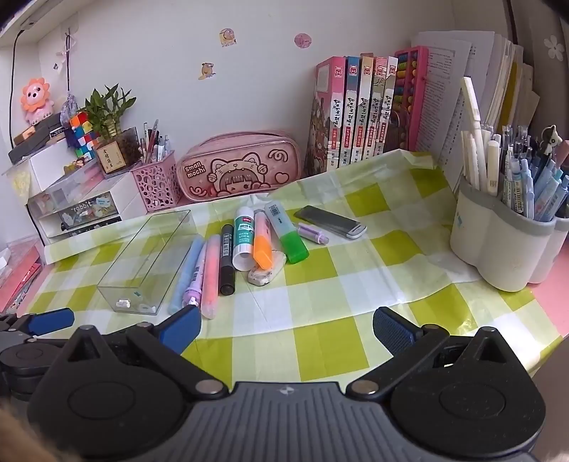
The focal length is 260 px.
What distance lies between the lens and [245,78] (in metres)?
0.428

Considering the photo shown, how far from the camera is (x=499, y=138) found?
187 millimetres

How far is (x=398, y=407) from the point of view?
47 millimetres

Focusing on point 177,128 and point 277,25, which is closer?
point 277,25

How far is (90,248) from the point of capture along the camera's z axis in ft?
1.267

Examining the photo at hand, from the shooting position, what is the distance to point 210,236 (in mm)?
357

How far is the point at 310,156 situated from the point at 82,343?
0.491 m

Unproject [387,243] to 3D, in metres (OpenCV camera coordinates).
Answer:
(0.124, -0.004, 0.309)

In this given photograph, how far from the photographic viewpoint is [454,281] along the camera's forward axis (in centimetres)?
23.1

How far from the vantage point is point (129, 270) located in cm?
34.4

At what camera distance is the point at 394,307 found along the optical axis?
23.3 centimetres

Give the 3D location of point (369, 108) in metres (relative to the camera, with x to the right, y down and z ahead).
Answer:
(0.117, -0.195, 0.325)

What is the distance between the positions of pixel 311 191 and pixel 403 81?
0.934ft

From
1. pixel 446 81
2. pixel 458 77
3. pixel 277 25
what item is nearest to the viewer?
pixel 458 77

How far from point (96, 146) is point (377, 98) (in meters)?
0.515

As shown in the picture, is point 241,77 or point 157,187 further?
point 157,187

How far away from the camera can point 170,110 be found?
0.444 metres

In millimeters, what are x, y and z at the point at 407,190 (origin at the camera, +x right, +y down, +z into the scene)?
(184, -86, 368)

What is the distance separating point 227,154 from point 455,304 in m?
0.401

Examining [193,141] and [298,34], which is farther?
[193,141]

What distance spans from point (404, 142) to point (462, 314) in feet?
1.091

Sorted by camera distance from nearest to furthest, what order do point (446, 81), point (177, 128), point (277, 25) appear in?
point (446, 81) < point (277, 25) < point (177, 128)

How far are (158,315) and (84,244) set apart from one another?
10.38 inches
